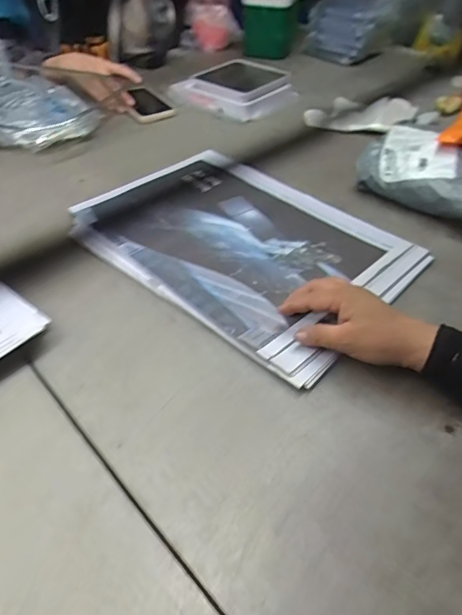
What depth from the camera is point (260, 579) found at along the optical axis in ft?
1.082

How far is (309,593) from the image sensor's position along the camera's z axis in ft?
1.047

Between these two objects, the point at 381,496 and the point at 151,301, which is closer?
the point at 381,496

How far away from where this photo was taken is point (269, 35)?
1.159m

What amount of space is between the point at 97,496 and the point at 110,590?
0.074 metres

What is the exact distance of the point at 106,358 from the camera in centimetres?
48.0

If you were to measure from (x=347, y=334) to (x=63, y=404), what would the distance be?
0.282 metres

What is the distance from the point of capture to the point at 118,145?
0.840m

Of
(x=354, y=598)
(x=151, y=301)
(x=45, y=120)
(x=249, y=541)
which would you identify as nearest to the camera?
(x=354, y=598)

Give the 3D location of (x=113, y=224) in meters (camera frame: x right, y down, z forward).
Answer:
(-0.164, -0.115, 0.633)

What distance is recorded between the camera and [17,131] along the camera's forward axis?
0.776m

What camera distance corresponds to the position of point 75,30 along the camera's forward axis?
125.3cm

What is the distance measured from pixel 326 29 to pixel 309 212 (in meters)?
0.773

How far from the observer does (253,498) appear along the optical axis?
36.8 cm

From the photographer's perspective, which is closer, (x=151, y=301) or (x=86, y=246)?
(x=151, y=301)

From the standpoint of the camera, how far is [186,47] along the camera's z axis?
1.172 m

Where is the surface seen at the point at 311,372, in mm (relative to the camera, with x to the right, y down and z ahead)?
(79, 64, 444)

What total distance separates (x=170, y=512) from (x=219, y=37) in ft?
3.888

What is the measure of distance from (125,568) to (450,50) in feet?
4.049

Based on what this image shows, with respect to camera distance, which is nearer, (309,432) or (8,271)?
(309,432)

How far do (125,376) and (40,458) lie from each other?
0.107 meters

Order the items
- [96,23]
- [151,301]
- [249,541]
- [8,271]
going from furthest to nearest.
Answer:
[96,23]
[8,271]
[151,301]
[249,541]

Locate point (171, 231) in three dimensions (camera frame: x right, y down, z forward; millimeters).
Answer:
(-81, -104, 624)
